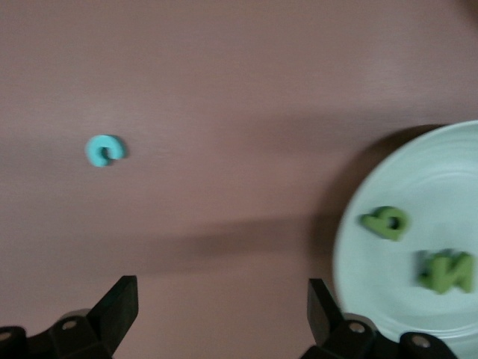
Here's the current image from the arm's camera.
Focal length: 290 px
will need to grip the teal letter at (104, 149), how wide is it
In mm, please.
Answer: I'd estimate 29 millimeters.
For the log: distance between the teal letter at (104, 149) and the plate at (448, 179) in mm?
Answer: Around 269 millimeters, point to point.
